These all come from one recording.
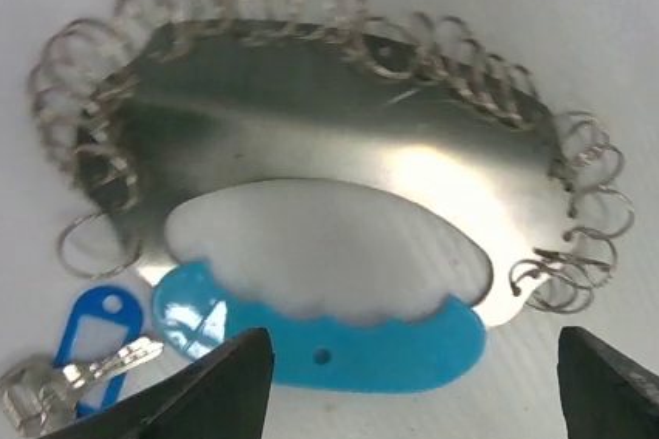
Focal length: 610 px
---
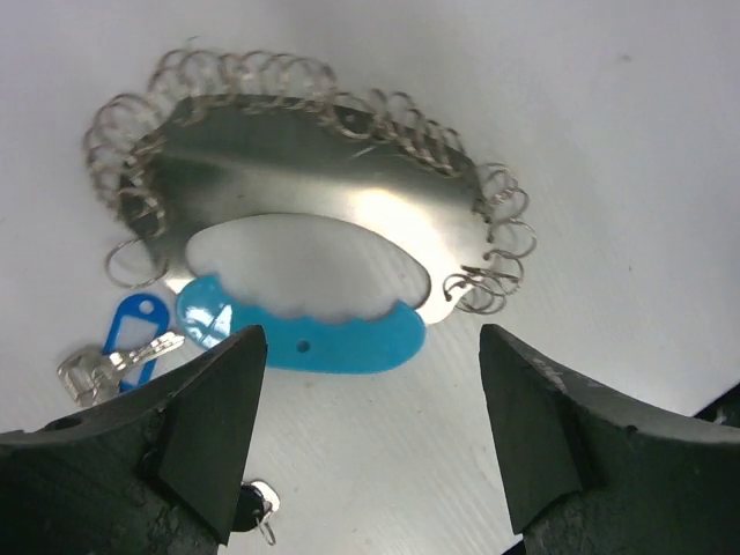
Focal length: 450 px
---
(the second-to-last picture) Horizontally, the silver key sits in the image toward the left.
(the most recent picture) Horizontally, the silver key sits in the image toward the left.
